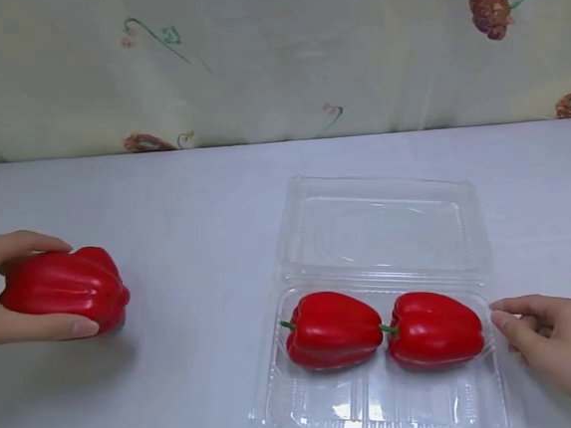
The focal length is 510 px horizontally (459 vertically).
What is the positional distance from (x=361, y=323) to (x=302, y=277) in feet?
0.33

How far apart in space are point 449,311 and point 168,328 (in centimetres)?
28.9

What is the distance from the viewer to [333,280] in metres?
0.55

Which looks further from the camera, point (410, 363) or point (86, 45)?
point (86, 45)

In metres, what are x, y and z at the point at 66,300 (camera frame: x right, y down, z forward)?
(-0.168, 0.074, 0.413)

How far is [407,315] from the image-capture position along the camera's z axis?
18.17 inches

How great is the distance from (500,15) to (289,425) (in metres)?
0.52

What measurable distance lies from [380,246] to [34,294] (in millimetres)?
349

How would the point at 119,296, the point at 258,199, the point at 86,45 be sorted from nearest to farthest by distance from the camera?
the point at 119,296, the point at 86,45, the point at 258,199

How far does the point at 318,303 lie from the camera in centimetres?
47.6

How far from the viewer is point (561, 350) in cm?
38.3

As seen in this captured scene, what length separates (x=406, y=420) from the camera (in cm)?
46.1

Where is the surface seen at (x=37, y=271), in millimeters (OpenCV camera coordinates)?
(-197, 51, 431)

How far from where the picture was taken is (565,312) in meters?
0.41

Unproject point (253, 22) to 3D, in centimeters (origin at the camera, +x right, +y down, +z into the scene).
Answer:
(-3.2, -22.6, 54.9)

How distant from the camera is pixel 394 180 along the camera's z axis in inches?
25.26

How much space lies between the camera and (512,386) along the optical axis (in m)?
0.47

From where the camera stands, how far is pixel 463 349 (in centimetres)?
45.9

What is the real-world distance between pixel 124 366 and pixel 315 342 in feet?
0.65

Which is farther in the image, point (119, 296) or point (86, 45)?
point (86, 45)

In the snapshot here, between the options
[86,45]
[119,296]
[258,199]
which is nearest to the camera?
[119,296]

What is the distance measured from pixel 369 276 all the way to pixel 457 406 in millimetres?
167

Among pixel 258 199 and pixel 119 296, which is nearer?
pixel 119 296
